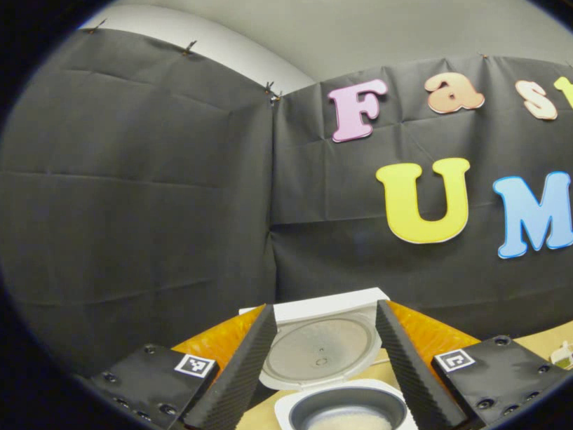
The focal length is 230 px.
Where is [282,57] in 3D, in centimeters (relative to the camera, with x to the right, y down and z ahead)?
(-14.8, -226.9, 218.9)

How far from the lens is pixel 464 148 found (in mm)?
574

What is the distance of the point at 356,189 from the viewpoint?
2.721 feet

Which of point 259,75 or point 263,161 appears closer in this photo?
point 263,161

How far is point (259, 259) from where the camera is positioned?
0.980 m

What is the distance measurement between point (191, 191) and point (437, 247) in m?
0.903

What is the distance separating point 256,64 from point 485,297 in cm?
277.2

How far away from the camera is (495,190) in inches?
19.52

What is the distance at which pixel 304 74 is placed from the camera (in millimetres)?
2512

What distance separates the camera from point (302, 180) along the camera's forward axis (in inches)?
39.19

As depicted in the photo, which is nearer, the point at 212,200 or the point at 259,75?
the point at 212,200

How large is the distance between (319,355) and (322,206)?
673 mm

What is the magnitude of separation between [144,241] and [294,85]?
2.598 m

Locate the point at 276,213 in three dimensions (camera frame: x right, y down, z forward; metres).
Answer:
(-0.047, -0.007, 1.048)

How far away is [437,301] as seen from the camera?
59.8 cm

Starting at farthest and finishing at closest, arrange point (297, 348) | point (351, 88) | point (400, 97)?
point (351, 88), point (400, 97), point (297, 348)

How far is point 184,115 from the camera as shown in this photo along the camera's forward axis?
2.475 ft
